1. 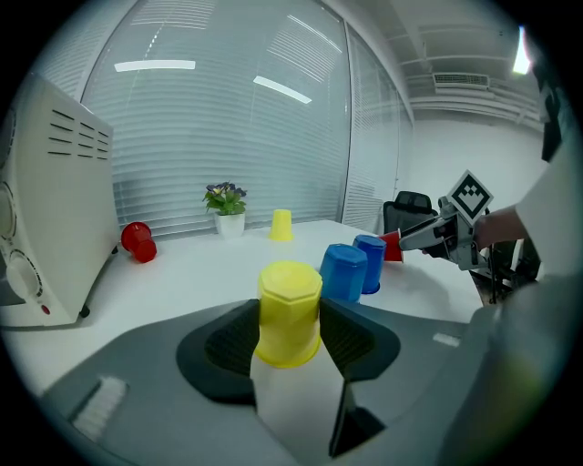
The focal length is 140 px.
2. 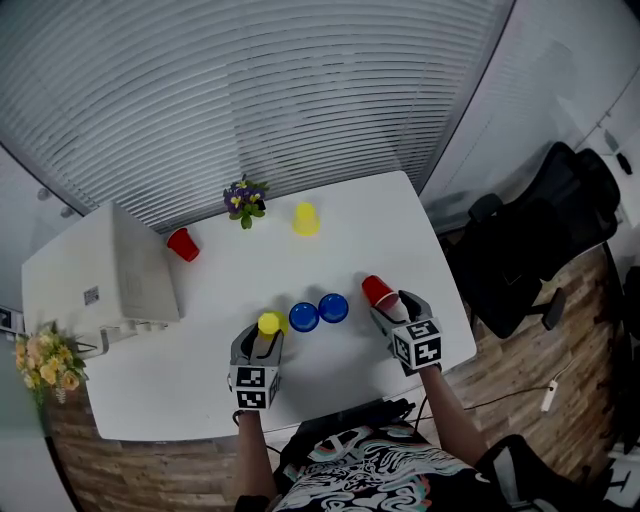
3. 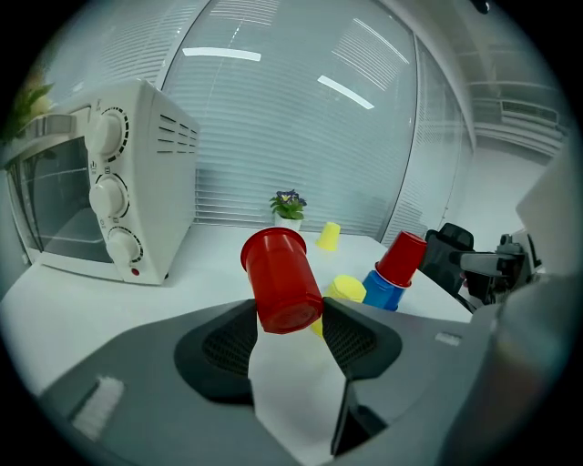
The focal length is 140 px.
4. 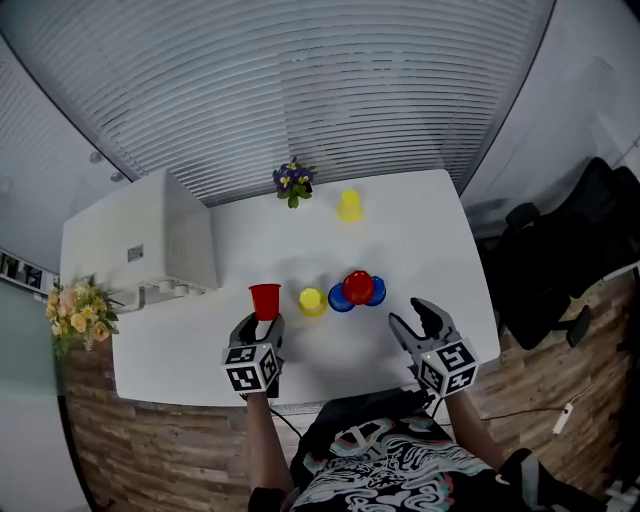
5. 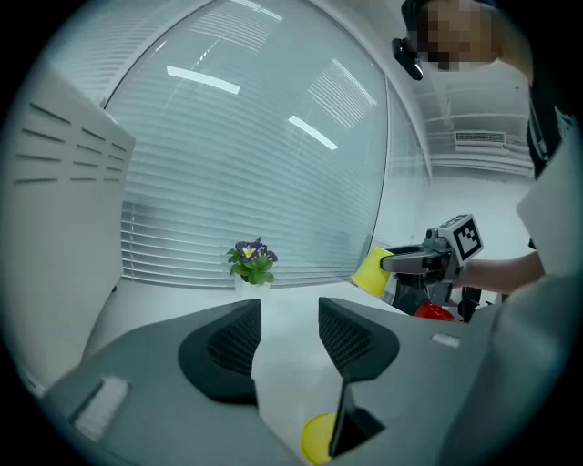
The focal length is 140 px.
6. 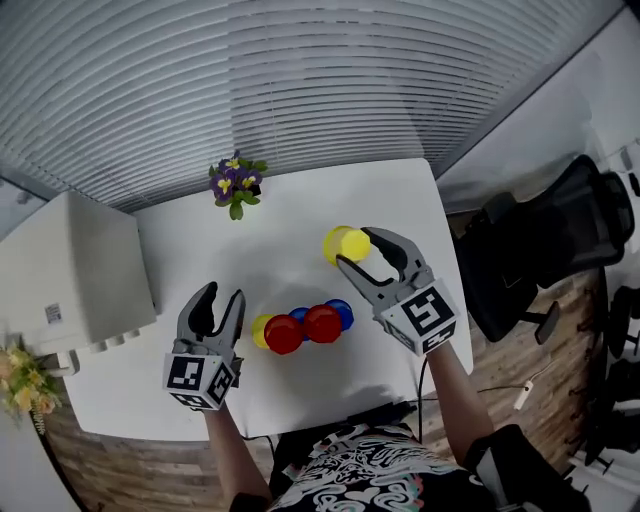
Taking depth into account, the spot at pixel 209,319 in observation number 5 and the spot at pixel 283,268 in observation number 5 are 37.9 cm apart.
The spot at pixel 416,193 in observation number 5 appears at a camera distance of 118.7 cm.
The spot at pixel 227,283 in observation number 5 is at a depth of 33.7 cm.
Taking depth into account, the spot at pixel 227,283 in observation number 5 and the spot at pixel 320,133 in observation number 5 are 55.3 cm apart.
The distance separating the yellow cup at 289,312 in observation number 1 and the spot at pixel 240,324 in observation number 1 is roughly 3.2 cm.
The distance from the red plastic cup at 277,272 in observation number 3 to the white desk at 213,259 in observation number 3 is 22.9 cm.
